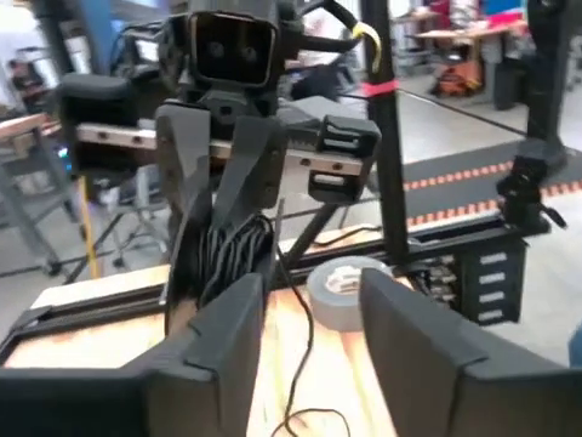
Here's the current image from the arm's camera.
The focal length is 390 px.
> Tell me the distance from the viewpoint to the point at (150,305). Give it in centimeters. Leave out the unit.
72.6
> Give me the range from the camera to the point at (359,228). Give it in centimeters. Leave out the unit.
85.0
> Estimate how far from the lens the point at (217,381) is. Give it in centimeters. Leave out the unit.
5.6
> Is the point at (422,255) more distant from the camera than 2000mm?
No
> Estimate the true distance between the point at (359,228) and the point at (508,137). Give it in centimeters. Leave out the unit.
302.0
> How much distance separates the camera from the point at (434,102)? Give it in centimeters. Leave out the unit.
471.5
